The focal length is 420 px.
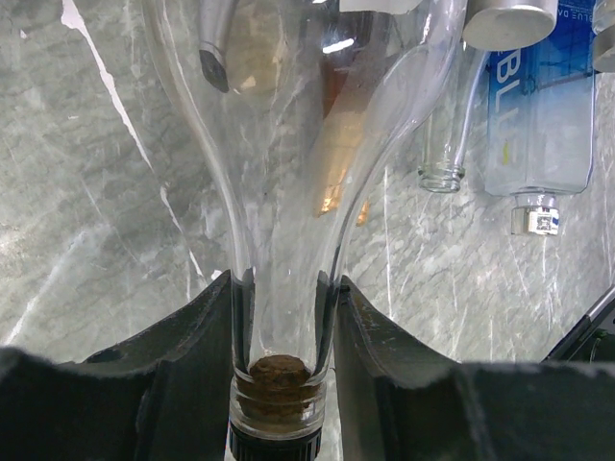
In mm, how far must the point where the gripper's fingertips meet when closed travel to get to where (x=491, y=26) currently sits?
124

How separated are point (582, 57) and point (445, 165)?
164mm

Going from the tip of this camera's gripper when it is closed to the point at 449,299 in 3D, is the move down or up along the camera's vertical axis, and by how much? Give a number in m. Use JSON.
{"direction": "down", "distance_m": 0.043}

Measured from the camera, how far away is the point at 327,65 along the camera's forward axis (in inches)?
4.41

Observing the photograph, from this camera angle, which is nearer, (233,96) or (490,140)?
(233,96)

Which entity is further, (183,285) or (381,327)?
(183,285)

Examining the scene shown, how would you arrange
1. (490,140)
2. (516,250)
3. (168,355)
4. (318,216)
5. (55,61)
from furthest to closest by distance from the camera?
(516,250) > (490,140) > (55,61) > (318,216) > (168,355)

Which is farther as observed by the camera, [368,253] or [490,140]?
[490,140]

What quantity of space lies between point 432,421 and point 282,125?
0.282 ft

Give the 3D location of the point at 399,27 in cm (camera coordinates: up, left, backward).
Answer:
(5.9, -2.7, -12.0)

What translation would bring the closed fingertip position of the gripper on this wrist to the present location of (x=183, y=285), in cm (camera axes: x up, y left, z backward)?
(-1.5, 6.9, -10.1)

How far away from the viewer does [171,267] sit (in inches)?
9.71

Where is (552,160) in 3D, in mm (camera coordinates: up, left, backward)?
(54, -189, -318)

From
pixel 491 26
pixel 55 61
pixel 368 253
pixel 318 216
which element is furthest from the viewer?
pixel 368 253

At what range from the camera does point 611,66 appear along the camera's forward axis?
210 millimetres

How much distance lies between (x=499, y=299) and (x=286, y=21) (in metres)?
0.373

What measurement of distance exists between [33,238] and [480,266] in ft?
1.157

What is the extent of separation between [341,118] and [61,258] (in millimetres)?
179

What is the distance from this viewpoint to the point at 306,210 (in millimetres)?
117

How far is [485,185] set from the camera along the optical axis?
36.1cm

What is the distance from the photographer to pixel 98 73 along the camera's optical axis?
0.225 metres

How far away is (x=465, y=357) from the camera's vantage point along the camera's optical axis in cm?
37.9

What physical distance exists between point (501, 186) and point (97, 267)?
0.306m

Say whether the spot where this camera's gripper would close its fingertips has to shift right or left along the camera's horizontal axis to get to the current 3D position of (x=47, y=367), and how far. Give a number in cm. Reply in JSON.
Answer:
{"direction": "left", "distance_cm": 1.9}

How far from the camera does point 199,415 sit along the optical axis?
0.085 metres

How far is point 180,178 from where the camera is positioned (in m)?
0.248

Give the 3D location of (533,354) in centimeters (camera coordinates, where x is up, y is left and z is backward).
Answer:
(-13.2, -23.9, -43.5)
